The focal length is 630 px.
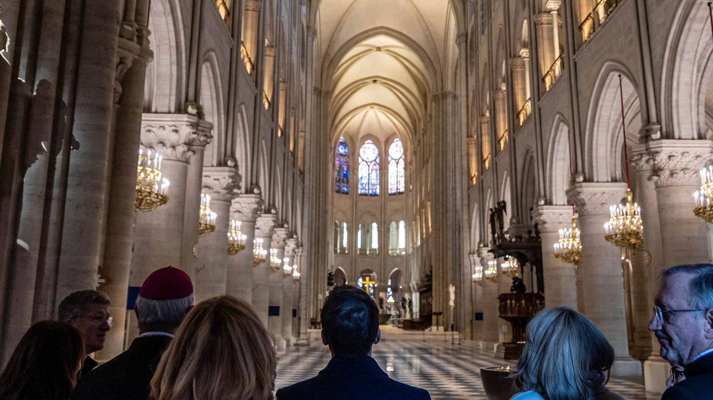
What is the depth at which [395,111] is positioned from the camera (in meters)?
51.8

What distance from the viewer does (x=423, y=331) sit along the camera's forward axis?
3684 centimetres

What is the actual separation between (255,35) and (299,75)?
10.4m

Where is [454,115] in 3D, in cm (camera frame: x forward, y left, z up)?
(3307, -508, 441)

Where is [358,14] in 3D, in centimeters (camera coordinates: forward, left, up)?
(3672, -13, 1074)

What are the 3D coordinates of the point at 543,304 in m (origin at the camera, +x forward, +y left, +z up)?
(16.86, -4.96, -2.77)

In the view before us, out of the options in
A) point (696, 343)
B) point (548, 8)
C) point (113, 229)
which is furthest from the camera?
point (548, 8)

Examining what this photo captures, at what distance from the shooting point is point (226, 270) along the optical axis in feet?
42.6

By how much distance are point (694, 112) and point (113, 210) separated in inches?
351

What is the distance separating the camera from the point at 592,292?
13561 mm

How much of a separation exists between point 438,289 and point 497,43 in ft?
55.5

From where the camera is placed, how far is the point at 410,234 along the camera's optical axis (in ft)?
177

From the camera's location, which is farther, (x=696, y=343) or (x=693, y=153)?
(x=693, y=153)

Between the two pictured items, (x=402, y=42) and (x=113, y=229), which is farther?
(x=402, y=42)

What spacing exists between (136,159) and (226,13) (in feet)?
24.3

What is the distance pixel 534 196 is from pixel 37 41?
15694mm

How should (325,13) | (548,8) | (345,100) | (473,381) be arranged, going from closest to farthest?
1. (473,381)
2. (548,8)
3. (325,13)
4. (345,100)

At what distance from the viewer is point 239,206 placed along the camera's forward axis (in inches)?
615

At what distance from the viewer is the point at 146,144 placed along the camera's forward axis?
32.7ft

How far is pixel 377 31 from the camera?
3804 centimetres

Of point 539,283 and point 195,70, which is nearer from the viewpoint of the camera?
point 195,70

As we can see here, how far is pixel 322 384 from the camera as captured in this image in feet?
5.80

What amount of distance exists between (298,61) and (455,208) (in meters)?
10.8
